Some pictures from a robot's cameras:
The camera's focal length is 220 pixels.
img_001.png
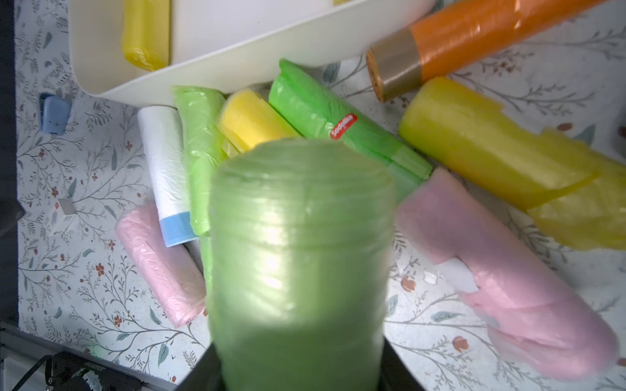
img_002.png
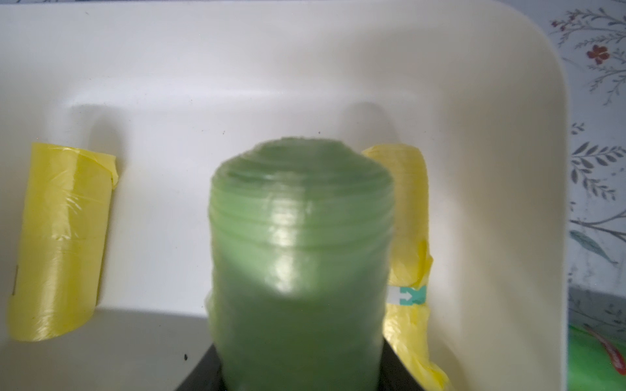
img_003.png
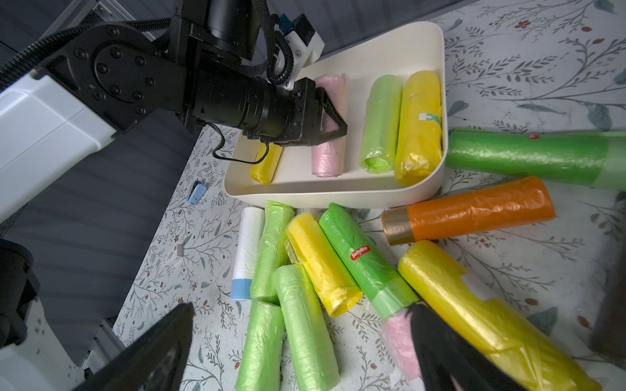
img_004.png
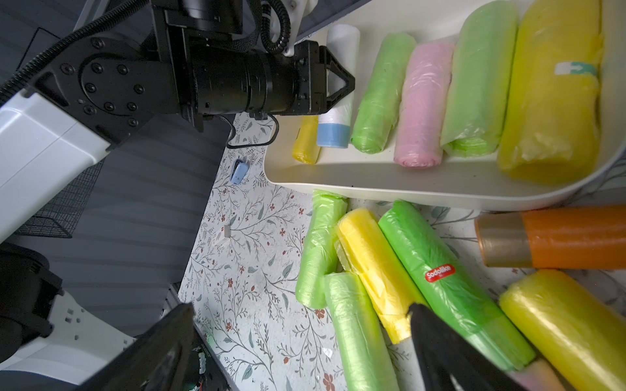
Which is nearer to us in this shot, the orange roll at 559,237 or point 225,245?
the orange roll at 559,237
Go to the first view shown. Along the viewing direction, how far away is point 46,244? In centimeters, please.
38.0 cm
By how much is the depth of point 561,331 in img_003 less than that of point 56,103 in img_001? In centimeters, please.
15.0 cm
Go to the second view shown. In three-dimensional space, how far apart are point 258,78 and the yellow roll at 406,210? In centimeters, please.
14.6 cm
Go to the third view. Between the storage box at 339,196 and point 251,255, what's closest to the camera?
the storage box at 339,196
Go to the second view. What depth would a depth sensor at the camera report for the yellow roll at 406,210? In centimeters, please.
13.2 cm
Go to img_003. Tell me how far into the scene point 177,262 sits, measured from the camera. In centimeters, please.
52.3 cm
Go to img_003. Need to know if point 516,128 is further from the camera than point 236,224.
nope
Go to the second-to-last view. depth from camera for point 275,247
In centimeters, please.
33.6 cm
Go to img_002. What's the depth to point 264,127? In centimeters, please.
18.0 cm
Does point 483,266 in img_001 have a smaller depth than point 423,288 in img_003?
yep
